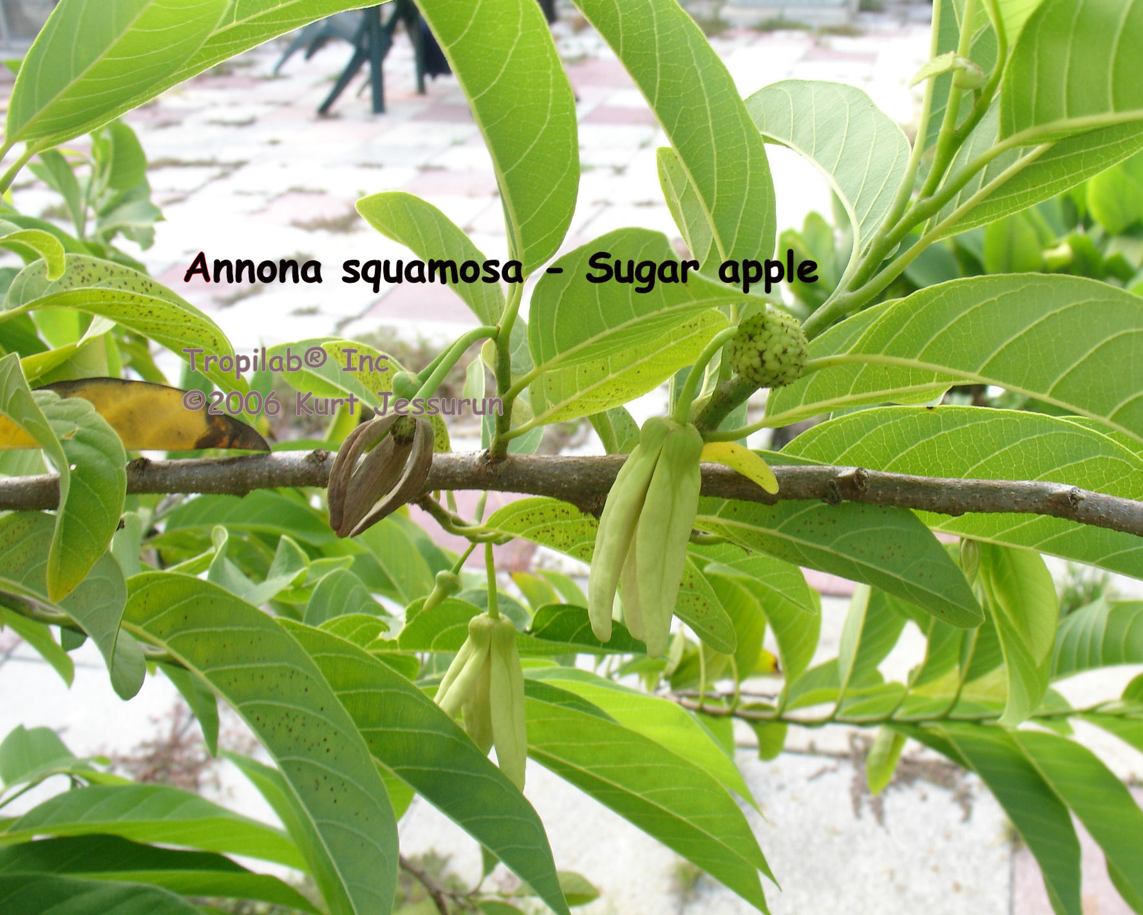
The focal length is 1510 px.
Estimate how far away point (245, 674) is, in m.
0.209
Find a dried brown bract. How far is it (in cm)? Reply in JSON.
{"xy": [378, 471], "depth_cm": 19.2}
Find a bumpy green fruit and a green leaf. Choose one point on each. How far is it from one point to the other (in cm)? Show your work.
Bumpy green fruit: at (769, 349), depth ≈ 19.1 cm
Green leaf: at (853, 549), depth ≈ 20.6 cm
Offset across the image ≈ 2.9 cm
Depth offset = 20.6 - 19.1 = 1.5 cm
Straight-line distance = √(offset across the image² + depth offset²) = √(2.9² + 1.5²) = 3.3 cm
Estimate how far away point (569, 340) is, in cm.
19.2
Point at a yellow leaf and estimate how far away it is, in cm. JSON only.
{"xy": [741, 462], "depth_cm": 19.9}
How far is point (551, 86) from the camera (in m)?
0.185
